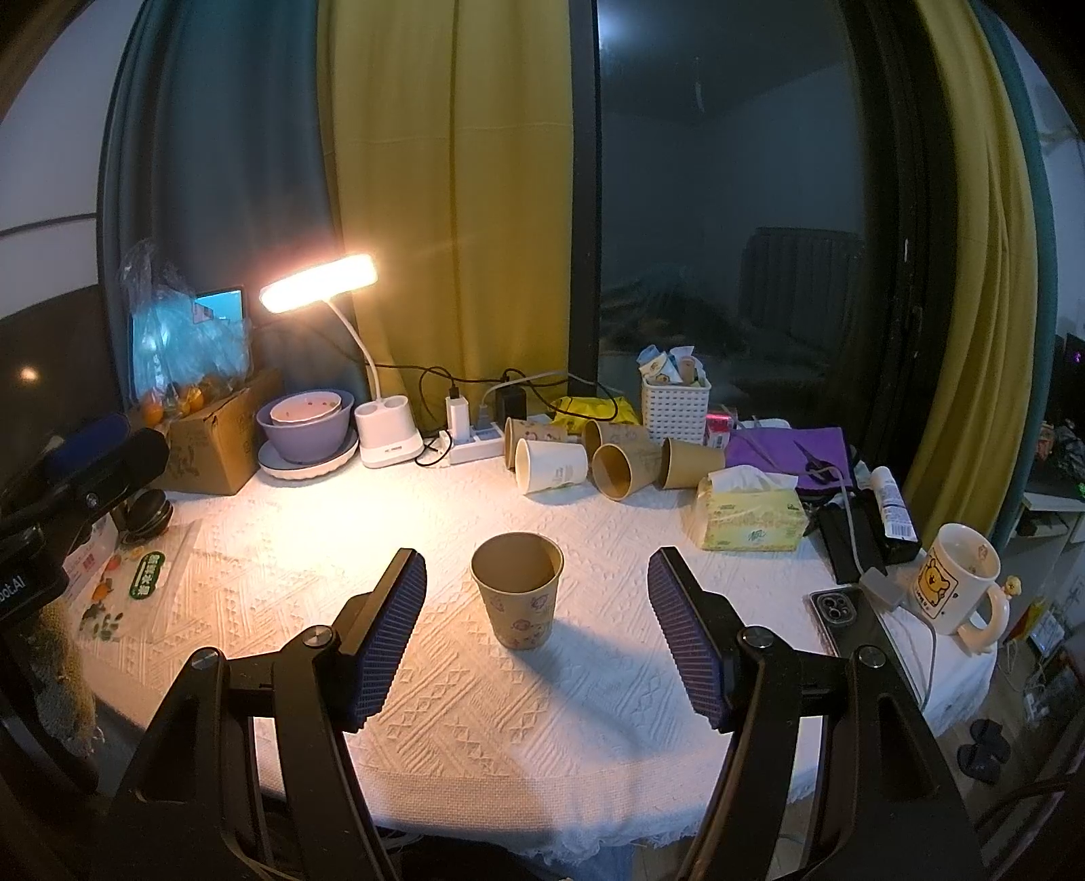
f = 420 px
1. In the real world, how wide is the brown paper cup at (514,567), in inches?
Probably around 2.2 in.
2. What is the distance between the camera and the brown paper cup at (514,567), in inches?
Roughly 13.6 in from the viewpoint.
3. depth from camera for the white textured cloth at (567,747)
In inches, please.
Close to 9.6 in.
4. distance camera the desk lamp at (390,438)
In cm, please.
That's 62.8 cm.
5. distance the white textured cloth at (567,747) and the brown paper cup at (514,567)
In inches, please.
They're about 6.2 in apart.
